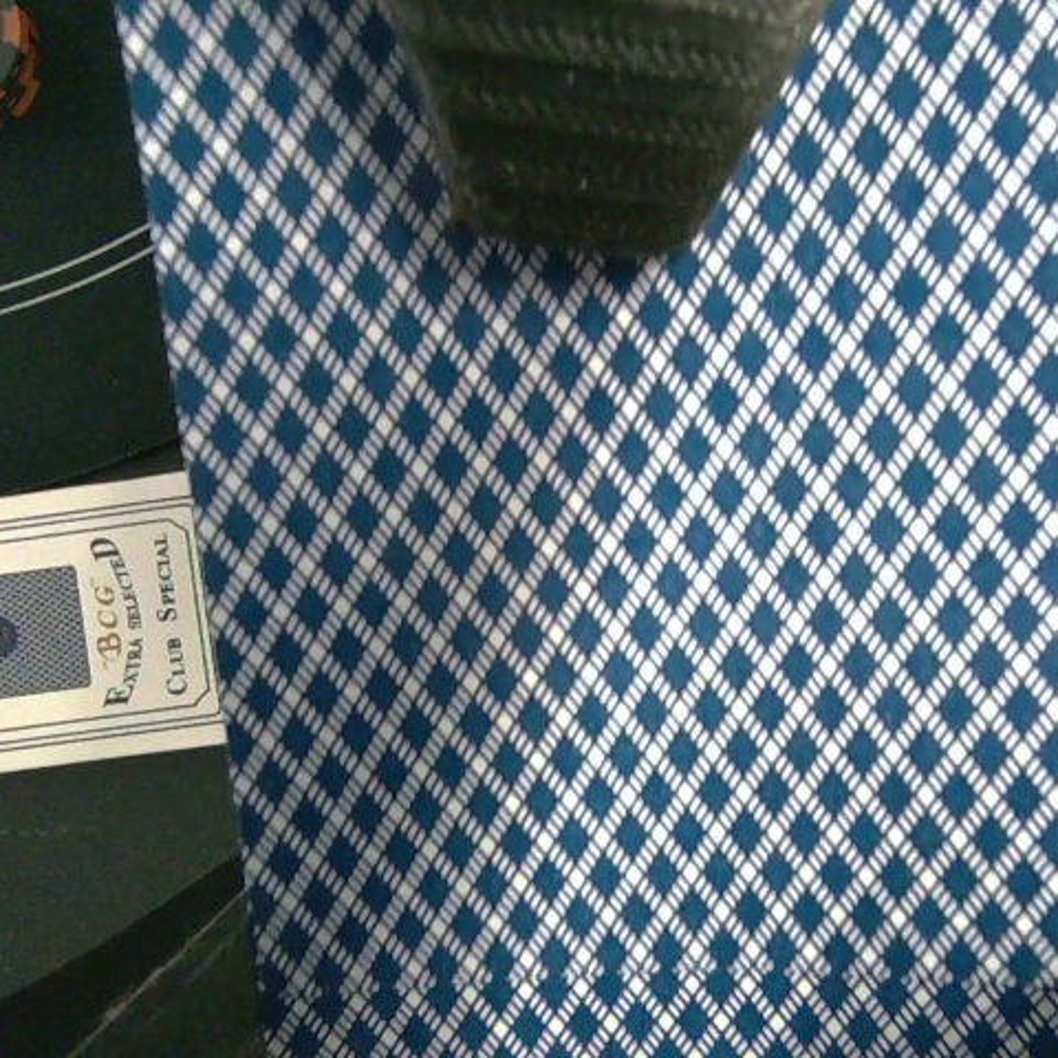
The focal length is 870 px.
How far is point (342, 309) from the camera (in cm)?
5.8
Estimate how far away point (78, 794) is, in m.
0.218
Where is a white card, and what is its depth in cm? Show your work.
Location: (82, 660)
Endpoints: (52, 492), (86, 758)
Apparent span = sqrt((86 - 52)^2 + (758 - 492)^2) = 268 px
Physical span ≈ 6.3 cm
Distance = focal length * physical span / apparent span = 870 * 6.3 / 268 = 20.5 cm
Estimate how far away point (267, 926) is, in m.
0.065
